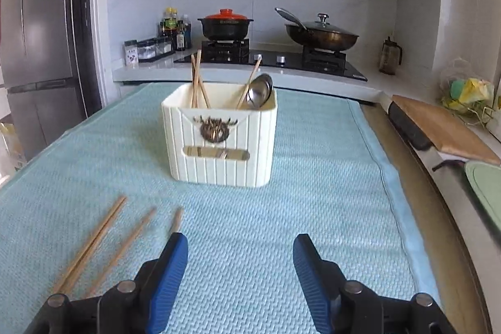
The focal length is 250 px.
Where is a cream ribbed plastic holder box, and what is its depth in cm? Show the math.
Location: (223, 145)
Edge pixels: (164, 129), (274, 138)
Size in the image = √((274 − 164)² + (138 − 129)²) = 110 px
Physical size ≈ 15.5 cm
Depth = focal length × physical size ÷ size in the image = 250 × 15.5 ÷ 110 = 35.2 cm
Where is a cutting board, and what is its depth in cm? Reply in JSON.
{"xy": [446, 131], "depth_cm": 42.2}
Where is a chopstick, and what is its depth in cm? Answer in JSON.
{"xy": [67, 280], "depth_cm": 22.6}
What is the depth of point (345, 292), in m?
0.072
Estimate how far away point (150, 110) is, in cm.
65.5
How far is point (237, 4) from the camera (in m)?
1.144
